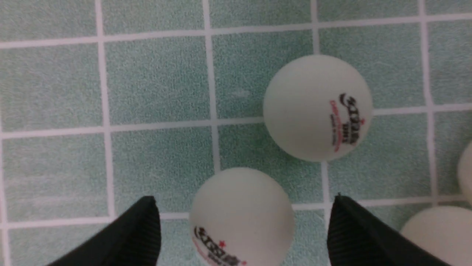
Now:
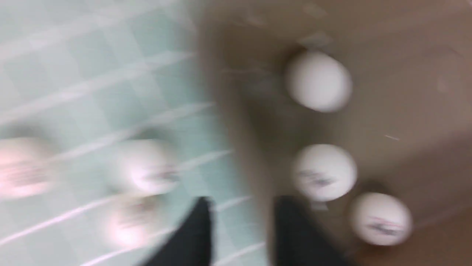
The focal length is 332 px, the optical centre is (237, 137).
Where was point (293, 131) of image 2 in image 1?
out of view
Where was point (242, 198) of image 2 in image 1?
out of view
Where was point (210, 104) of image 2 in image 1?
out of view
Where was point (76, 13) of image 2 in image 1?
out of view
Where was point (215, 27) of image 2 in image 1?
out of view
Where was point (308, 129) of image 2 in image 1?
out of view
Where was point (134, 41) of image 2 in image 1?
out of view
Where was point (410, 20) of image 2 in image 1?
out of view
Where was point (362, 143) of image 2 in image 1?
out of view
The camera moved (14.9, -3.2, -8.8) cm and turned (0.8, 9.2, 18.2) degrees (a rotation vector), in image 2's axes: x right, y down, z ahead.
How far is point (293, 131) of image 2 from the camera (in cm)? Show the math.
In image 1: out of view, so can't triangulate
Estimated depth ~ 26.8 cm
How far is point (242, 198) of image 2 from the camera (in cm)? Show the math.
In image 1: out of view, so can't triangulate
Estimated depth ~ 26.5 cm
